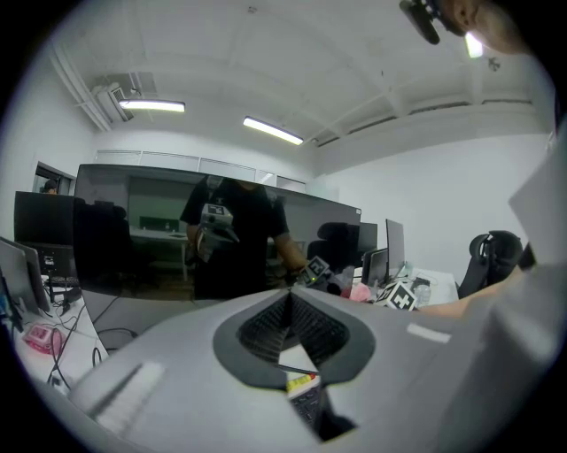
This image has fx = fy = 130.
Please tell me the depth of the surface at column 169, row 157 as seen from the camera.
Around 6.0 feet.
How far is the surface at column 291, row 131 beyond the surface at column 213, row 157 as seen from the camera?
Around 2.6 feet.
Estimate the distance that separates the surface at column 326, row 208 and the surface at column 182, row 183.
Around 0.9 feet.
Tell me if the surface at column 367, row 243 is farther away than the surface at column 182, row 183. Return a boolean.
True
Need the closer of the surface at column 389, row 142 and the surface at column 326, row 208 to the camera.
The surface at column 326, row 208.
